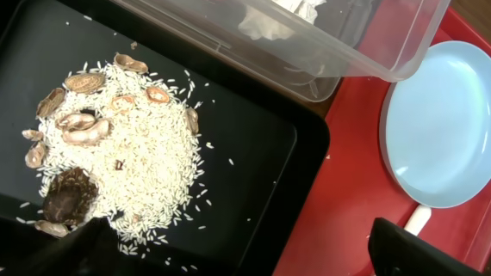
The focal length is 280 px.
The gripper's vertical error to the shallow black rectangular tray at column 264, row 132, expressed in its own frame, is 42 mm down.
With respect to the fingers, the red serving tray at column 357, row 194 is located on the right.
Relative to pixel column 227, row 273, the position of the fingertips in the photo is higher.
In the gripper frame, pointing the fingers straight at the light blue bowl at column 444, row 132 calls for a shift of 238 mm to the right and 70 mm down.
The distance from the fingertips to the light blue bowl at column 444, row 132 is 334 mm.
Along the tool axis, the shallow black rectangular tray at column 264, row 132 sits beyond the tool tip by 165 mm.
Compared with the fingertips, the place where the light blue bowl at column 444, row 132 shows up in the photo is higher.
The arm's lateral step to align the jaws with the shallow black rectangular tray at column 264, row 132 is 20 mm to the right.
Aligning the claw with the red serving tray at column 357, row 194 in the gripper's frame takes 122 mm to the right and 118 mm down.
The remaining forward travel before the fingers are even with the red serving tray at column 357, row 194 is 169 mm.
